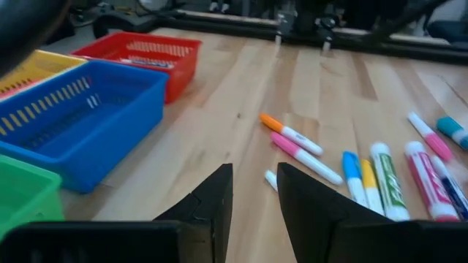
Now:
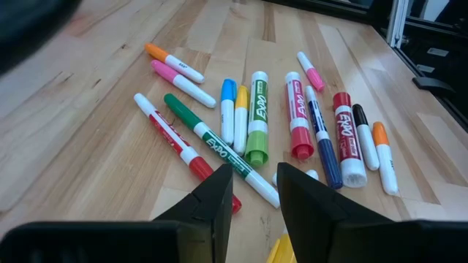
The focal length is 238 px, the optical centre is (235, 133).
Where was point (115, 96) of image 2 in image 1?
[246, 171]
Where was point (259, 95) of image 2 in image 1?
[389, 173]
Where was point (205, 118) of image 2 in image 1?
hidden
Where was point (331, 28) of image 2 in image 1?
[434, 77]
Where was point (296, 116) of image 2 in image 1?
[438, 200]
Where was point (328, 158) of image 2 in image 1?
out of view
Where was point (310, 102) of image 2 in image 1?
[445, 179]
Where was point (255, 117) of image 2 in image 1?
[393, 202]
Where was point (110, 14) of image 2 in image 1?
[220, 81]
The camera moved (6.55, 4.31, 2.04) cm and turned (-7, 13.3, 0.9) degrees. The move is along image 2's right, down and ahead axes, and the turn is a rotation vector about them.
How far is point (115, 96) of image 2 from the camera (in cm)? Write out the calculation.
In image 1: (246, 171)
Lens distortion: small
Corrected for the turn = (246, 171) rotated by (7, -13.3, -0.9) degrees = (191, 142)
Parallax in x = 191 - 115 = 76 px
Pixels from centre = 191 - 235 = -44 px
Depth = (focal length · move right - pixels from centre · move ahead) / parallax = (238 · 6.55 - (-44) · 2.04) / 76 = (1558.9 - (-89.76)) / 76 = 1648.66 / 76 = 21.7 cm
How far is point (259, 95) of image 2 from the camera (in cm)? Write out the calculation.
In image 1: (389, 173)
Lens distortion: small
Corrected for the turn = (389, 173) rotated by (7, -13.3, -0.9) degrees = (319, 139)
Parallax in x = 319 - 259 = 60 px
Pixels from centre = 319 - 235 = 84 px
Depth = (focal length · move right - pixels from centre · move ahead) / parallax = (238 · 6.55 - 84 · 2.04) / 60 = (1558.9 - 171.36) / 60 = 1387.54 / 60 = 23.1 cm
